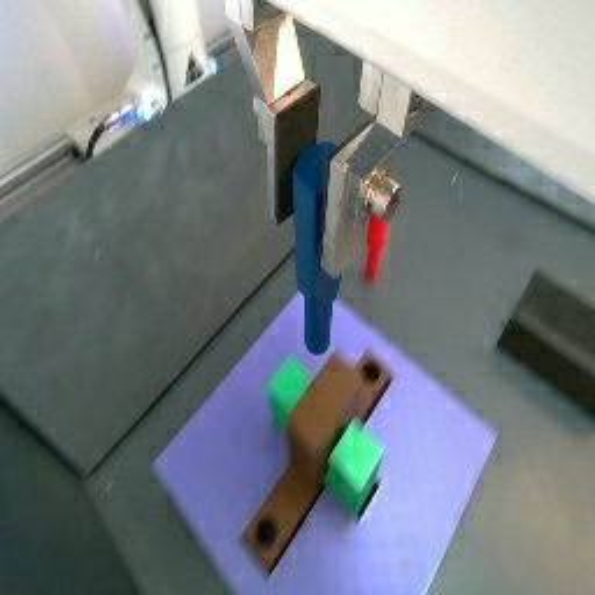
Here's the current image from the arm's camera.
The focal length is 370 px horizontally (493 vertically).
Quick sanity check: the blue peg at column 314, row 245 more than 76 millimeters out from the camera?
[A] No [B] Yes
[B]
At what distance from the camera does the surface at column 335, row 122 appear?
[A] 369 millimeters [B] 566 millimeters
[B]
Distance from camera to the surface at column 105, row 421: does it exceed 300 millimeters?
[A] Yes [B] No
[A]
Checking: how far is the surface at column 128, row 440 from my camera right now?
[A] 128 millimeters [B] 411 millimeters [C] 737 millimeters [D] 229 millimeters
[B]
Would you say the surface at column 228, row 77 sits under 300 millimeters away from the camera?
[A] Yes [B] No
[B]
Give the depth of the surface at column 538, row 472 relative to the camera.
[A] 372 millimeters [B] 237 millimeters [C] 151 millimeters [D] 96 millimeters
[A]
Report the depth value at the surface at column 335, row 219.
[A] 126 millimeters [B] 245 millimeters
[A]
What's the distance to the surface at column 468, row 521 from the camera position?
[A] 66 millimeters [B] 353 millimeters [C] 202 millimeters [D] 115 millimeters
[B]
